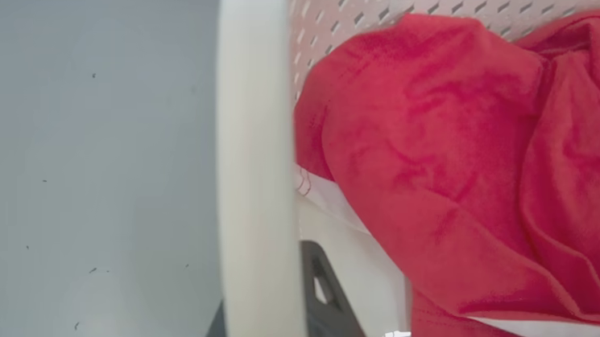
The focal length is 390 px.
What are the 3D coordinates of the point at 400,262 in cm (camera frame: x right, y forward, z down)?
(5.2, 20.2, 4.8)

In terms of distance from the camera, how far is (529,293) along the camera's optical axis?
0.179 meters

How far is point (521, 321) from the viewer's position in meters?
0.174

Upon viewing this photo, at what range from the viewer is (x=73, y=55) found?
0.826ft

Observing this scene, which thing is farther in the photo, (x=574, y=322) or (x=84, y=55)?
(x=84, y=55)

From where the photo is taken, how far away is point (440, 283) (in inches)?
7.63

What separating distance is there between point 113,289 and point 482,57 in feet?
0.802

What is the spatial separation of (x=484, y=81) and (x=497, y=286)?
107 millimetres

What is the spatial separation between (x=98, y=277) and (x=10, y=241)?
55 mm

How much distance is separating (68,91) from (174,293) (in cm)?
14.0

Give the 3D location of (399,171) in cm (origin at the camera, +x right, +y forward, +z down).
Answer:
(5.1, 20.8, 0.2)

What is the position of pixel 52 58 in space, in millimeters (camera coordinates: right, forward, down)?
(-152, 249, -68)

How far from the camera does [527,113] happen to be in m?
0.215

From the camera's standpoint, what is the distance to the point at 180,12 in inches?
10.52

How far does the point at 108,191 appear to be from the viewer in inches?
9.39

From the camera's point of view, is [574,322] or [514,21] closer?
[574,322]

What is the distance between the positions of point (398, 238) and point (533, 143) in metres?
0.084

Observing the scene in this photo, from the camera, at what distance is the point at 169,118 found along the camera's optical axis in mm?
253

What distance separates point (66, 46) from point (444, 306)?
266mm

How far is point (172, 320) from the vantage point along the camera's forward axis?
22.7cm
